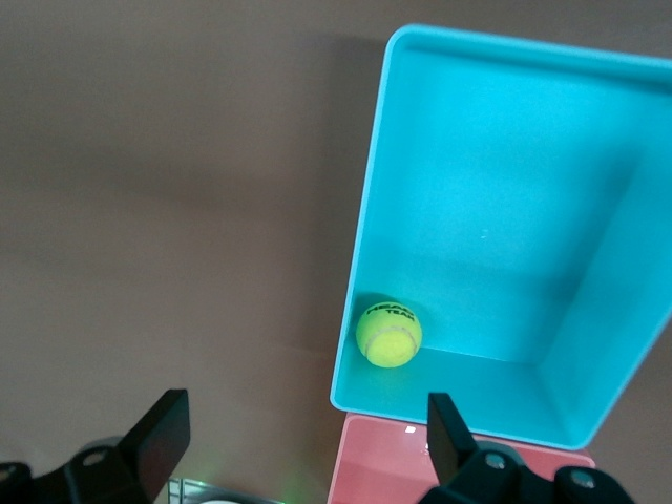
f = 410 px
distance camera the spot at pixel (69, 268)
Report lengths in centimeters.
45.3 cm.

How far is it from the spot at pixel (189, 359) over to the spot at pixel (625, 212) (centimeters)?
48.7 cm.

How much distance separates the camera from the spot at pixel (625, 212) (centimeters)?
35.3 cm.

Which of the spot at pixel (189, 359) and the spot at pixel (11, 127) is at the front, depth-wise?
The spot at pixel (11, 127).

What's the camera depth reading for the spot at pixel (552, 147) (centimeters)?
33.8 cm.

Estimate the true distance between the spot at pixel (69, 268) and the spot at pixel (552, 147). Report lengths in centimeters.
50.6 cm.

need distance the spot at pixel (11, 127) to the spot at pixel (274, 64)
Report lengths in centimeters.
26.7 cm.

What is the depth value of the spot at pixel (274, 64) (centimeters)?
33.3 cm.

